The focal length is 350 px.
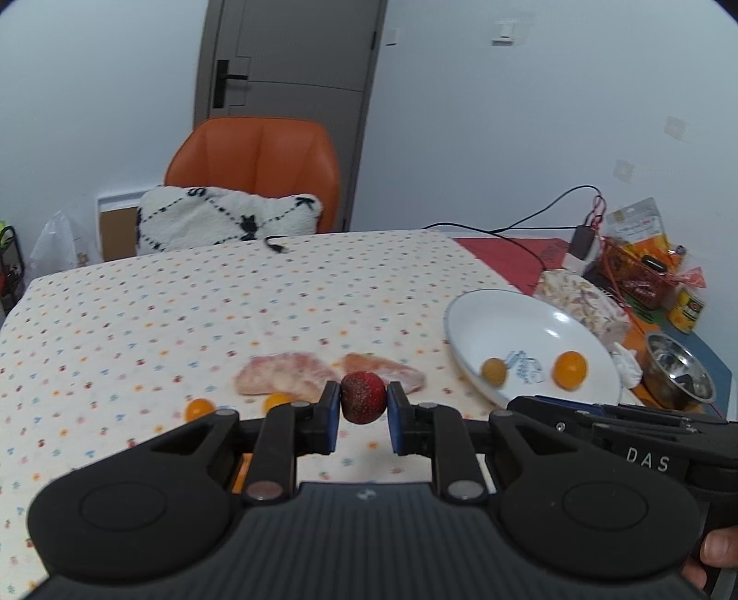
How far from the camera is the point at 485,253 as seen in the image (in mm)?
597

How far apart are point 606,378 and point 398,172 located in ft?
4.557

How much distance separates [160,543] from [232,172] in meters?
0.945

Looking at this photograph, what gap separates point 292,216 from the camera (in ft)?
2.582

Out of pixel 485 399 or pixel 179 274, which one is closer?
pixel 485 399

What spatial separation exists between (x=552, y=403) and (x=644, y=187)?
32.57 inches

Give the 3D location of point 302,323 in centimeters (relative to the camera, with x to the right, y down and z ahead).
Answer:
(-6.4, 1.5, 34.9)

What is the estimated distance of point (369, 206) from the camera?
5.752ft

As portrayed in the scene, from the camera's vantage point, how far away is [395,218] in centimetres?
156.6

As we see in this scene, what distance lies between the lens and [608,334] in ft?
1.189

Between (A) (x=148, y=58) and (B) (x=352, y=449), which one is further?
(A) (x=148, y=58)

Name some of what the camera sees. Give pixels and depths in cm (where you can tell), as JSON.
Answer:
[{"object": "flowery tablecloth", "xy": [184, 314], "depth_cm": 32.6}, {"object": "steel bowl", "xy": [679, 372]}, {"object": "speckled dark-red strawberry", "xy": [363, 403], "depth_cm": 14.6}]

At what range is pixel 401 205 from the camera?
1.514 metres

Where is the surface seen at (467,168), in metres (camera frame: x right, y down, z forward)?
(0.369, -0.510, 1.140)

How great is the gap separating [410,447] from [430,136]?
140.0cm

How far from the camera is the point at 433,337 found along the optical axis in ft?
1.191

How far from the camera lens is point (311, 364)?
10.76 inches

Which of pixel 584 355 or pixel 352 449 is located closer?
pixel 352 449
